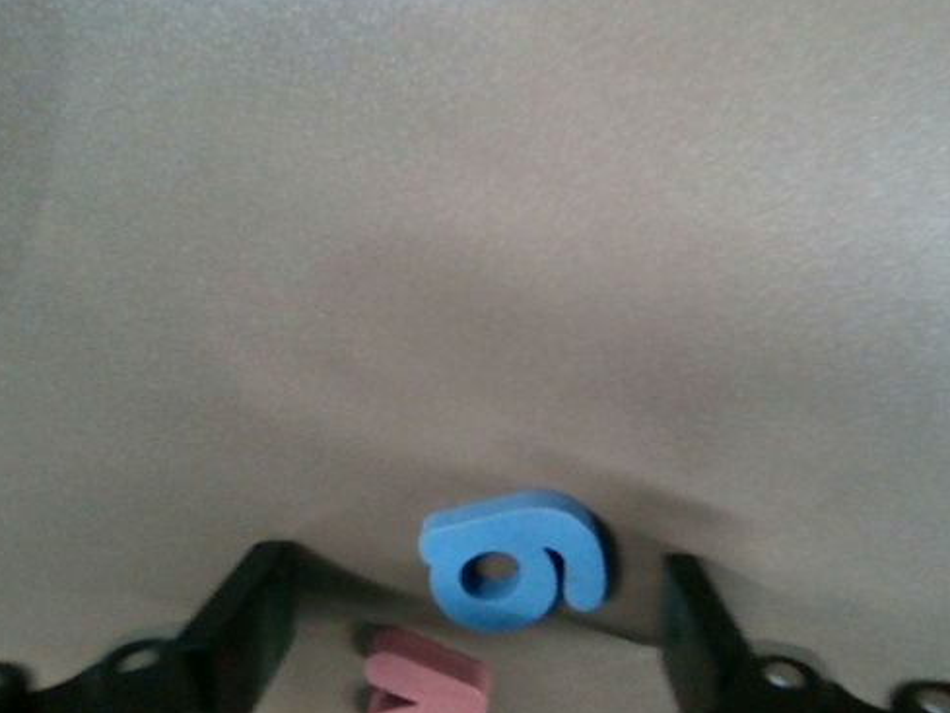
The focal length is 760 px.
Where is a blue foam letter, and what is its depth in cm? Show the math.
Position in the image: (541, 527)
Edges: (429, 582), (599, 539)
Span in pixels = sqrt((599 - 429)**2 + (582 - 539)**2) = 175 px
Actual span ~ 3.3 cm
Depth = focal length * actual span / span in pixels = 760 * 3.3 / 175 = 14.3 cm
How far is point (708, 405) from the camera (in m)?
0.139
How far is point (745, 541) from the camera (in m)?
0.144
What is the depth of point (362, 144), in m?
0.131
